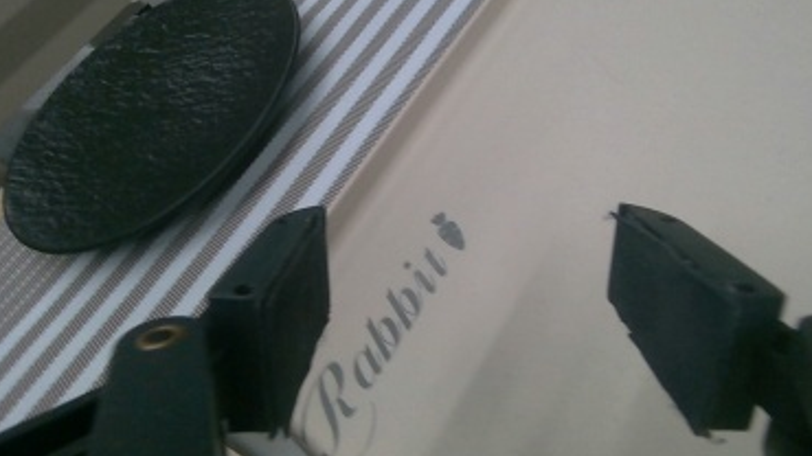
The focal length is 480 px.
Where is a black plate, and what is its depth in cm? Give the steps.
Pixel: (152, 126)
Endpoints: (11, 227), (296, 14)
Apparent span = √((296 - 11)² + (227 - 14)²) = 356 px
Real span ≈ 19.8 cm
Distance from the camera = focal length × real span / apparent span = 480 × 19.8 / 356 = 26.7 cm
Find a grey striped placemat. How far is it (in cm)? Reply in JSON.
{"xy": [387, 1], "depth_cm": 29.1}
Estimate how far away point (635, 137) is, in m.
0.185
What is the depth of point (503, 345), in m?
0.161
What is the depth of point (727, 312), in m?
0.067
